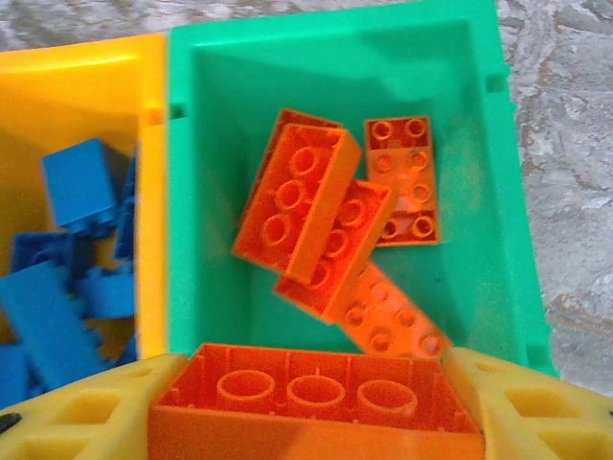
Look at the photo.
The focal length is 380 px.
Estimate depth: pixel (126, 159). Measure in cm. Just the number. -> 20.8
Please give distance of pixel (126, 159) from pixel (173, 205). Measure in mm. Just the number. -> 101
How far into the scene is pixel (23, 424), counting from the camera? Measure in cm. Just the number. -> 6.2
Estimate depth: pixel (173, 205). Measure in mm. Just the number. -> 129
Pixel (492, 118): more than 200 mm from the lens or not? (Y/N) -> N
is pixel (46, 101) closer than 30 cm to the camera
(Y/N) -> Y
